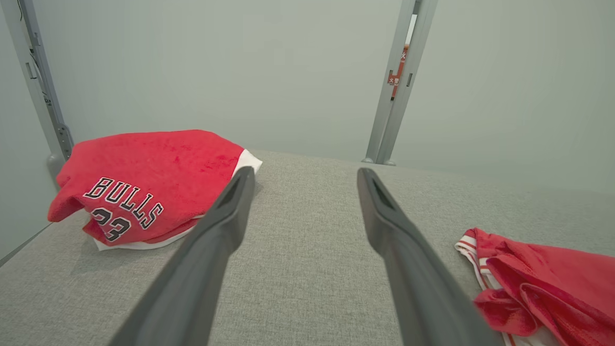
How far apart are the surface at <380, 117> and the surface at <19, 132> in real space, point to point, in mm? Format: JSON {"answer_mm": 867}
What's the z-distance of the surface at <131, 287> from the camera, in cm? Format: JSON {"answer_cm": 21.6}
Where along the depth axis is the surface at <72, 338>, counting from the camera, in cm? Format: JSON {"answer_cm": 17.8}
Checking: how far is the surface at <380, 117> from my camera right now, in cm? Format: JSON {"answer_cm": 73.1}
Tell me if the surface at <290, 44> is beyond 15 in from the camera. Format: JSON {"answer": true}
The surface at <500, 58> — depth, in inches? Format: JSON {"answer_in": 25.2}
